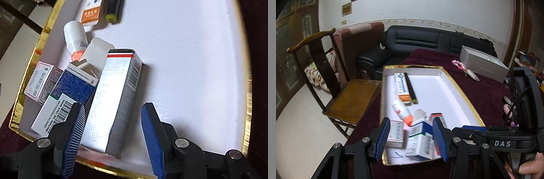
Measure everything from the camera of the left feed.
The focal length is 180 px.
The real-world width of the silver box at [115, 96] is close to 3.6 cm.
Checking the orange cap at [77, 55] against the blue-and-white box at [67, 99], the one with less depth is the blue-and-white box.
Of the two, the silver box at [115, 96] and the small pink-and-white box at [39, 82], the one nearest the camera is the silver box.
